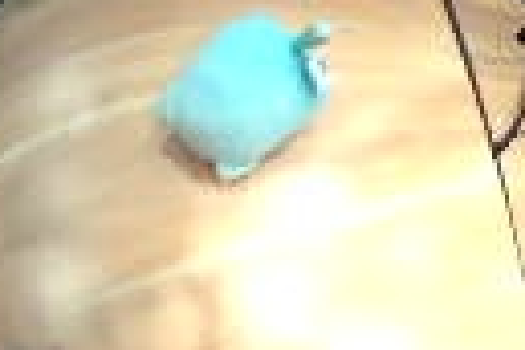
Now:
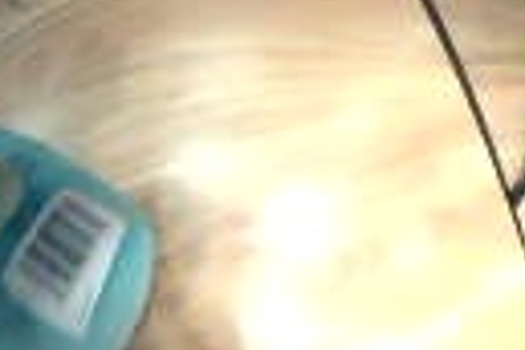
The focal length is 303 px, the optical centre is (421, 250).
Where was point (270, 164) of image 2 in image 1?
[364, 86]
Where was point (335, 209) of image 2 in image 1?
[392, 114]
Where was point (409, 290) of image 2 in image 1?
[424, 165]
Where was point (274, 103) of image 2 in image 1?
[367, 59]
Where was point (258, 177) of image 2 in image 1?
[358, 90]
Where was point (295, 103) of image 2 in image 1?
[377, 61]
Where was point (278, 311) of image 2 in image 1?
[359, 151]
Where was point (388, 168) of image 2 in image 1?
[420, 103]
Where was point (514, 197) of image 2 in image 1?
[497, 148]
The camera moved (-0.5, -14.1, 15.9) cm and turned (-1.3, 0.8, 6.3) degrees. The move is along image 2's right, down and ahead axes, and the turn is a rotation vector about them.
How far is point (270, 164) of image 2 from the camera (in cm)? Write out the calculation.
In image 1: (364, 86)
Lens distortion: too large to triangulate
Depth by eye ≈ 16.3 cm
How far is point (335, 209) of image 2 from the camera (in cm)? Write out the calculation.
In image 1: (392, 114)
Lens distortion: too large to triangulate
Depth by eye ≈ 18.4 cm
